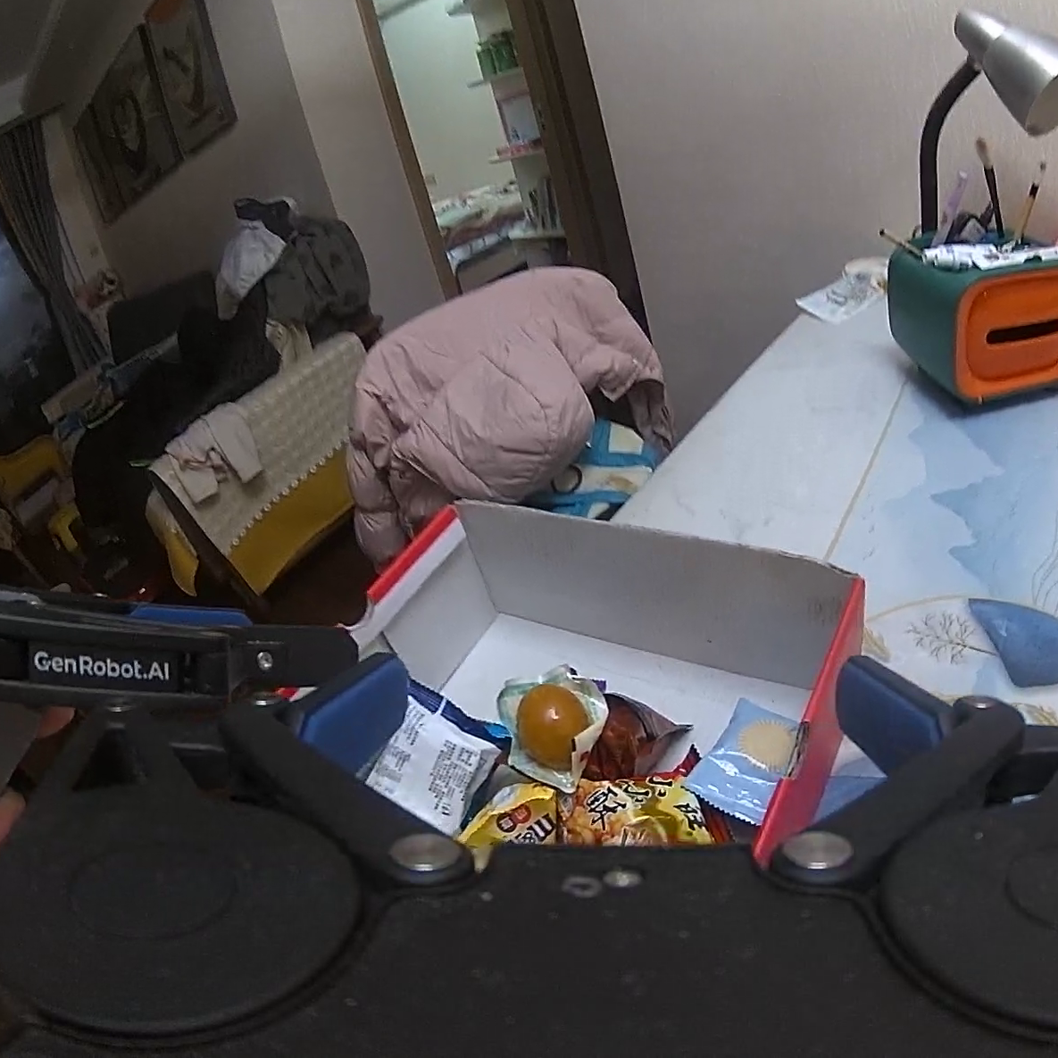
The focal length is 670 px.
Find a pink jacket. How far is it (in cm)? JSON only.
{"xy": [471, 403], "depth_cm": 101.2}
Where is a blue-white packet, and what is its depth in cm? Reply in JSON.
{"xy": [754, 749], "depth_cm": 33.6}
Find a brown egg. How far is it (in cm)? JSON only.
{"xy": [551, 713], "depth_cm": 31.8}
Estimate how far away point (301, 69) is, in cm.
145.1
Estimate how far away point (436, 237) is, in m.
2.047
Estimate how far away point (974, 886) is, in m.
0.047
